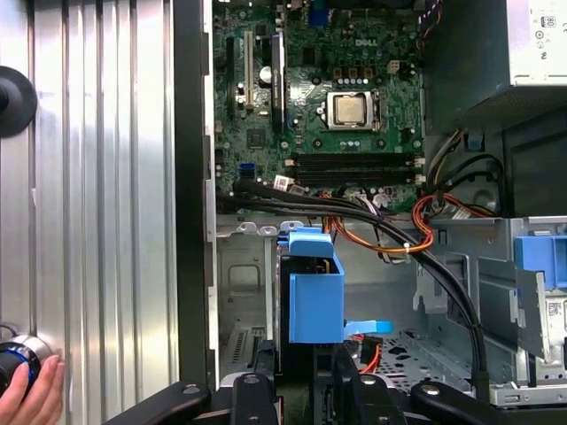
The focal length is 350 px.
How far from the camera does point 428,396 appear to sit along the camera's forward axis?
0.10 m

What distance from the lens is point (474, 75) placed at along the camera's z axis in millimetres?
323

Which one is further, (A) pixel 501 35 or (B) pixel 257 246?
(B) pixel 257 246

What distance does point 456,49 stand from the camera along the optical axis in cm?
35.1

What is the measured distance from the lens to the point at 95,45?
417mm

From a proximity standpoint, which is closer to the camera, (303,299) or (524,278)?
(303,299)

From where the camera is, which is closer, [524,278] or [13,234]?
[524,278]

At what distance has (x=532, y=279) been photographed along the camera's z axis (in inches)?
9.54

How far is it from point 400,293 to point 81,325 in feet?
1.25

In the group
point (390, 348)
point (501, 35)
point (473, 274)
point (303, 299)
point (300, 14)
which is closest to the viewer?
point (303, 299)

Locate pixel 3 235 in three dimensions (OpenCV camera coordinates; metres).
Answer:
(-0.324, 0.021, 0.401)

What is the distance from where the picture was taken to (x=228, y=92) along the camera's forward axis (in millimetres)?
403

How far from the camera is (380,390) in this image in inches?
3.90

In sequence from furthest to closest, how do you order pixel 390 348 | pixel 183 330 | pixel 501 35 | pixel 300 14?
pixel 300 14, pixel 390 348, pixel 501 35, pixel 183 330

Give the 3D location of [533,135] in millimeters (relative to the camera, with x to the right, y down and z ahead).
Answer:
(275, -90, 381)

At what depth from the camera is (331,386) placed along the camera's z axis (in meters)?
0.12

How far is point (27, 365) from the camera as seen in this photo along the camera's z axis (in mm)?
374

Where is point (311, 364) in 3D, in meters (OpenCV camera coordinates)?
(0.010, 0.054, 0.128)

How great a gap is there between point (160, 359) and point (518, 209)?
0.45 meters

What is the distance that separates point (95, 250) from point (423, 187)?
0.39m

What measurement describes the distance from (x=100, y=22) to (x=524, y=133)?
516mm

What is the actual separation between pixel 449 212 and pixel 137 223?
36.8 cm

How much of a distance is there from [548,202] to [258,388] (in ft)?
1.28
